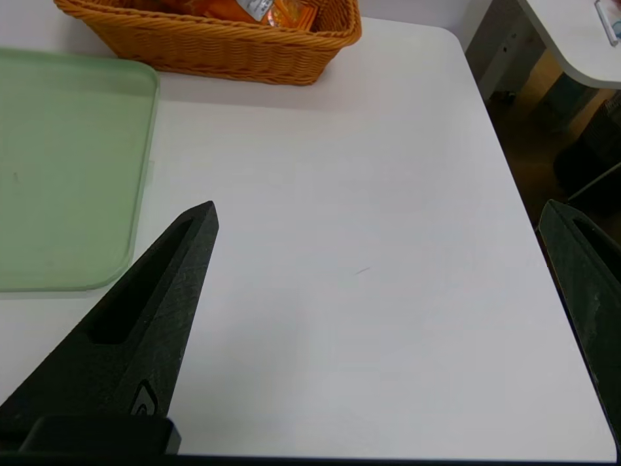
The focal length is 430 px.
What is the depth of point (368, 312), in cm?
37.3
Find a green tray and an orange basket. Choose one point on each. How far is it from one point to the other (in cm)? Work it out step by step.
Green tray: at (36, 120), depth ≈ 40.0 cm
Orange basket: at (184, 44), depth ≈ 42.5 cm
Offset across the image ≈ 15.5 cm
Depth offset = 42.5 − 40.0 = 2.5 cm
Distance = √(offset across the image² + depth offset²) = √(15.5² + 2.5²) = 15.7 cm
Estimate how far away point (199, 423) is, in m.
0.302
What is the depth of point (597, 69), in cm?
67.7
